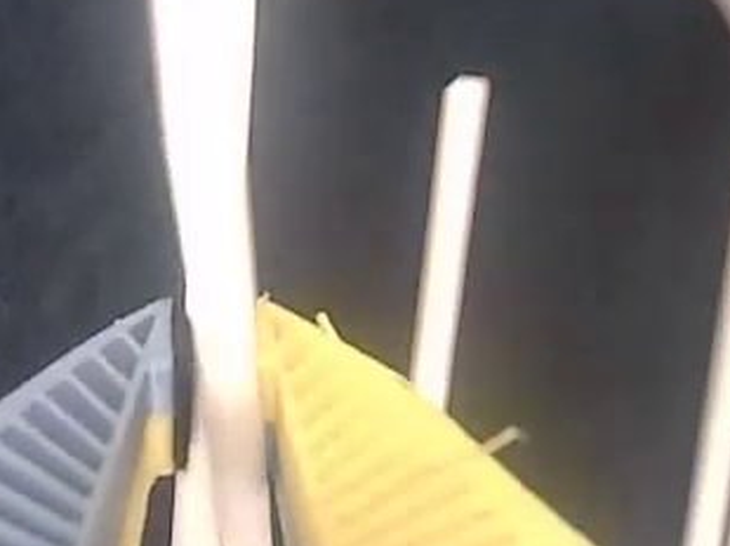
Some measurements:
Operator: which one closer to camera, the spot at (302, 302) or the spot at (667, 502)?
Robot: spot at (302, 302)
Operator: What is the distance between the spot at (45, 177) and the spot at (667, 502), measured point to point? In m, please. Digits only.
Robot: 0.123
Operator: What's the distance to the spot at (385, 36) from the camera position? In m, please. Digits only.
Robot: 0.161
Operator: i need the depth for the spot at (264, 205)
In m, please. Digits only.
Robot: 0.164
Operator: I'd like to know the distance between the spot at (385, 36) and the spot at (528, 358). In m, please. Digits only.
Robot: 0.060
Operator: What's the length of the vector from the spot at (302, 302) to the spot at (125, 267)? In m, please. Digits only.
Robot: 0.028
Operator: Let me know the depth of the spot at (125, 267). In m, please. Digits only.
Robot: 0.162
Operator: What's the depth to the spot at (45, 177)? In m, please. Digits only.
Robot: 0.155
